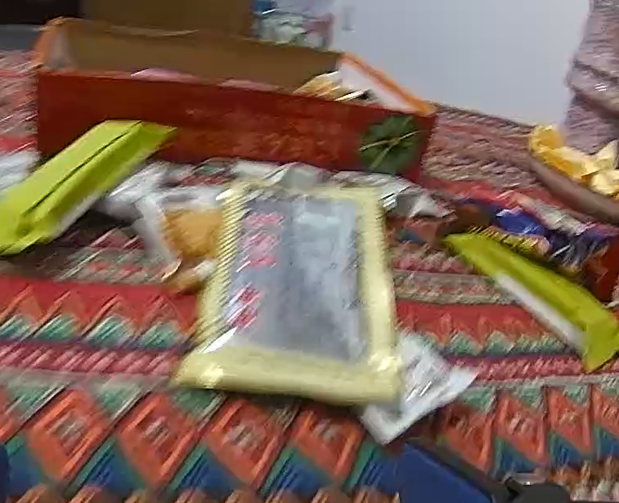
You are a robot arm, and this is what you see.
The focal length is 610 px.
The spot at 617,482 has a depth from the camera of 26.4 centimetres.
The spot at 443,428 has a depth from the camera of 27.3 centimetres.
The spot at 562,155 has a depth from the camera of 66.4 centimetres.
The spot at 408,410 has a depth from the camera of 25.5 centimetres.
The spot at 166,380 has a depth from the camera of 25.5 centimetres.
